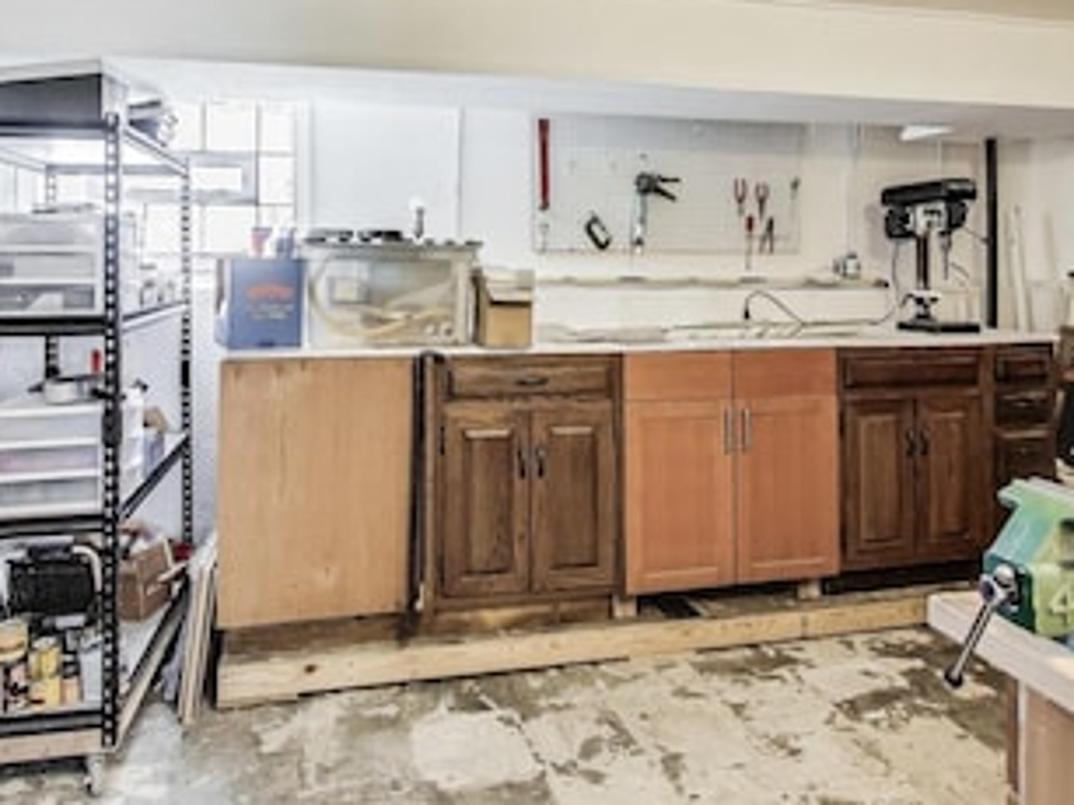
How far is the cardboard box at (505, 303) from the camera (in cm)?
335.9
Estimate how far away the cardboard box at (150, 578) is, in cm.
309.0
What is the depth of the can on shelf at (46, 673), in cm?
245.1
